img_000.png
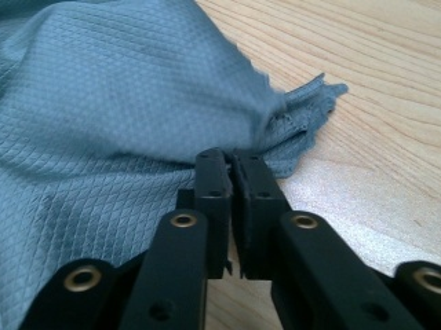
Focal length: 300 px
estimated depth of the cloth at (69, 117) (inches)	3.8
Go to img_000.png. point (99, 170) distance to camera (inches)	3.8
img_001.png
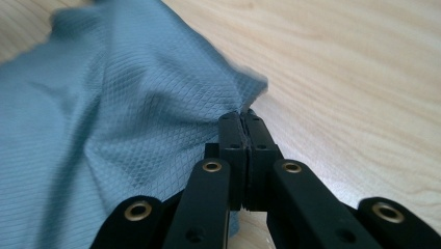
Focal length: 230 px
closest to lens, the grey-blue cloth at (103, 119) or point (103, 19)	grey-blue cloth at (103, 119)
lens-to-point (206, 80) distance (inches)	5.0
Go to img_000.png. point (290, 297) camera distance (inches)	2.6
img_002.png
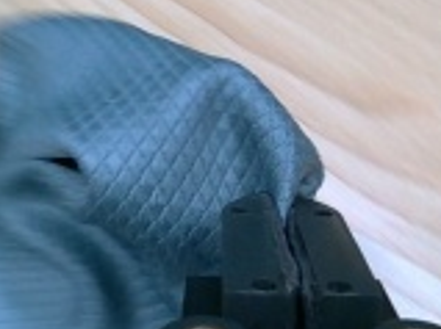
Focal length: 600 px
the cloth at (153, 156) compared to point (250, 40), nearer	cloth at (153, 156)
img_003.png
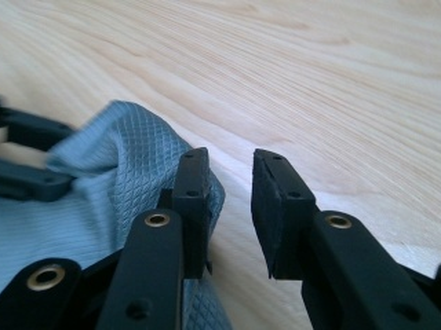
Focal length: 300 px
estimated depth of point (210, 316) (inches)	3.9
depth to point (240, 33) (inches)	9.1
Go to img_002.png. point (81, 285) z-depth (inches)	5.3
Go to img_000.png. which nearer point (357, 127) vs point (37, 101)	point (37, 101)
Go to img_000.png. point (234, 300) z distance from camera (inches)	3.9
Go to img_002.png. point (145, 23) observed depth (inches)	8.0
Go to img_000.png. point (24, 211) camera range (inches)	3.3
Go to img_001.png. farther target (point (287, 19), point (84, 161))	point (287, 19)
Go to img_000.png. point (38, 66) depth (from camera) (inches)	4.0
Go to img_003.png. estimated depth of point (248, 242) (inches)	5.8
